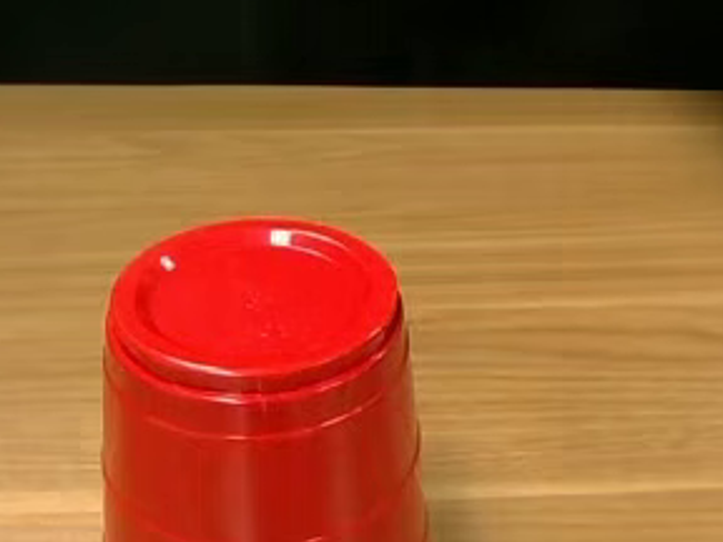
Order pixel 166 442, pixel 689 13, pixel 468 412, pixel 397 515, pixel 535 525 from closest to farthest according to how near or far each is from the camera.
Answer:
pixel 166 442
pixel 397 515
pixel 535 525
pixel 468 412
pixel 689 13

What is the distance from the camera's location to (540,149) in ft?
1.78

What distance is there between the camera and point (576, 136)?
1.829 ft

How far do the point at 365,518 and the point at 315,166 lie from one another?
0.33m

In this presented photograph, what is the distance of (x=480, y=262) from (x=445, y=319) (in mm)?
50

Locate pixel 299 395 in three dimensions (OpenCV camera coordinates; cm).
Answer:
(-1.1, 2.3, 18.8)

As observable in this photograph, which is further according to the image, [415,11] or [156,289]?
[415,11]

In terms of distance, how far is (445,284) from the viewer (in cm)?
42.1

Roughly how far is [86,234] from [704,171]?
0.32 meters

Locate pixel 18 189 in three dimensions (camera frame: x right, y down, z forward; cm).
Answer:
(-16.8, -4.1, 49.0)

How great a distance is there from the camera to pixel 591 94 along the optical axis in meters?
0.62

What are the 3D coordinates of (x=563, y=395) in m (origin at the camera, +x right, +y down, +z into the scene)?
(0.074, 0.045, 0.360)

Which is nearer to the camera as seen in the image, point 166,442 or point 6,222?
point 166,442

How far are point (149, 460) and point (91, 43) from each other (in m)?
0.52

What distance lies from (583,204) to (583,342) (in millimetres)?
120

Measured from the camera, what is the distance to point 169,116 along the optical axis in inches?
22.46

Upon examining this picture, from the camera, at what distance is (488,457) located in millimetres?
330

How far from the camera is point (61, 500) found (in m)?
0.31

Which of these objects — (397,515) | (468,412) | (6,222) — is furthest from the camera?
(6,222)

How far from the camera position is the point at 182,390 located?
0.19 metres

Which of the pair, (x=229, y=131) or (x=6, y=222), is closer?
(x=6, y=222)

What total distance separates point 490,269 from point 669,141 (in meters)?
0.18

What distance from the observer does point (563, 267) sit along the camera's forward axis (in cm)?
43.5
